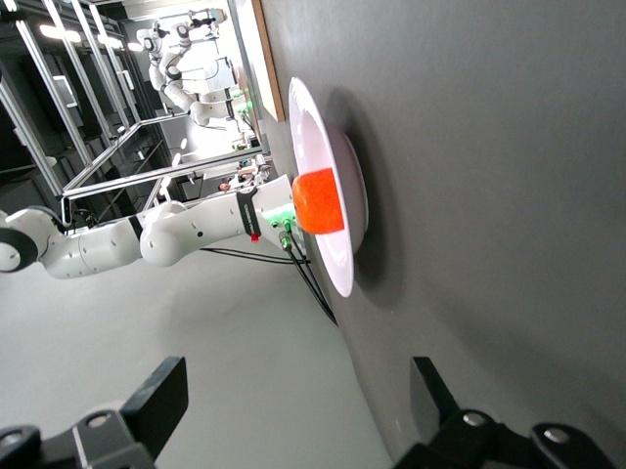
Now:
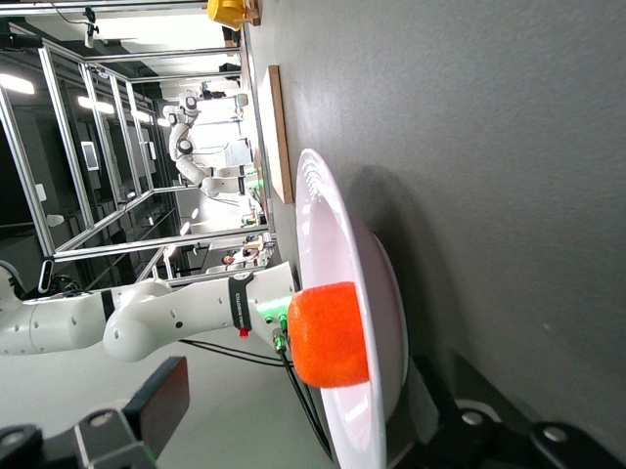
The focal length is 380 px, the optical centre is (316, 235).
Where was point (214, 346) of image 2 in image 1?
[231, 251]
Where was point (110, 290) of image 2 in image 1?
[134, 216]
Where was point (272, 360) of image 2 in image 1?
[281, 259]
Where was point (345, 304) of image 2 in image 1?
[328, 179]
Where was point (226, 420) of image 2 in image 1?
[249, 306]
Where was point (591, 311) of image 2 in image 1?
[416, 146]
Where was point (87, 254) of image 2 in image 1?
[93, 190]
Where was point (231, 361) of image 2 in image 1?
[245, 264]
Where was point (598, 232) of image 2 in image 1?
[414, 112]
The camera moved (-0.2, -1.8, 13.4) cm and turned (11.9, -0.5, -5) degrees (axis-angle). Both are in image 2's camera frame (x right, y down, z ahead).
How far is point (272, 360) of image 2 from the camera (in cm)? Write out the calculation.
In image 1: (281, 259)
Lens distortion: small
Without the rotation = (281, 259) rotated by (-11.9, 0.5, 5) degrees = (278, 337)
Disparity in y = 337 - 360 = -23 px
Pixels from centre = 337 - 235 = 102 px
Depth = (focal length · move down - pixels from centre · move ahead) / disparity = (380 · (-1.8) - 102 · 13.4) / (-23) = (-684 - 1366.8) / (-23) = -2050.8 / (-23) = 89.2 cm
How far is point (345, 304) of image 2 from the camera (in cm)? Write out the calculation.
In image 1: (328, 179)
Lens distortion: small
Without the rotation = (328, 179) rotated by (-11.9, 0.5, 5) degrees = (333, 260)
Disparity in y = 260 - 304 = -44 px
Pixels from centre = 260 - 235 = 25 px
Depth = (focal length · move down - pixels from centre · move ahead) / disparity = (380 · (-1.8) - 25 · 13.4) / (-44) = (-684 - 335) / (-44) = -1019 / (-44) = 23.2 cm
